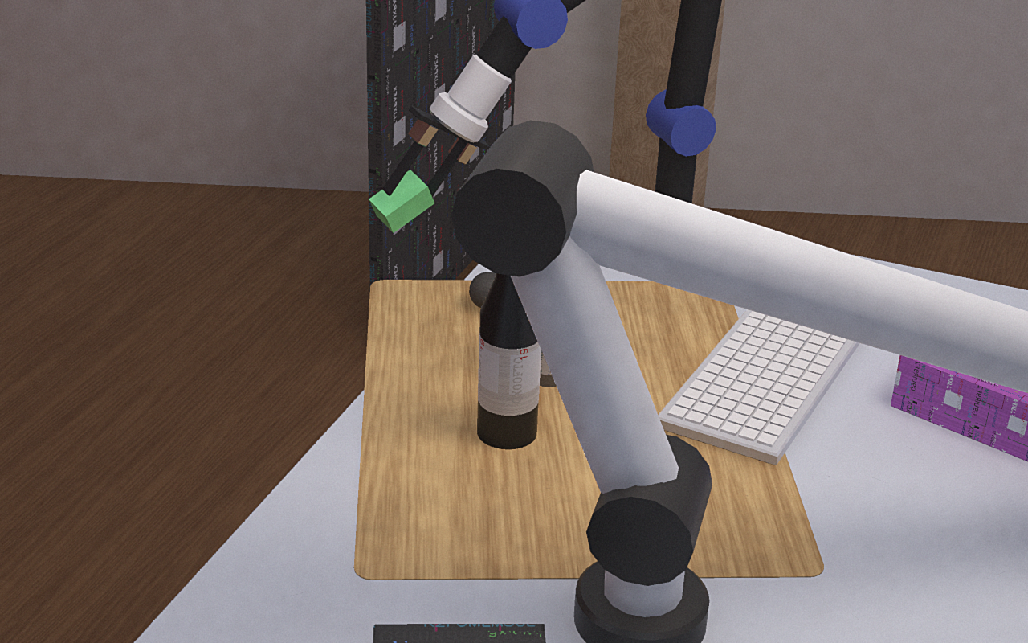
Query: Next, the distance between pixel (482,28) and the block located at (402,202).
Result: 6.4 ft
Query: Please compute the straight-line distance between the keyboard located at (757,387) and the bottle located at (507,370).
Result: 1.0 ft
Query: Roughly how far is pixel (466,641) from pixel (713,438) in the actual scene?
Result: 1.3 ft
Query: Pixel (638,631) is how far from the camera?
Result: 4.2 ft
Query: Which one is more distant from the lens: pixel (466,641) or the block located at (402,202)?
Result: The block located at (402,202)
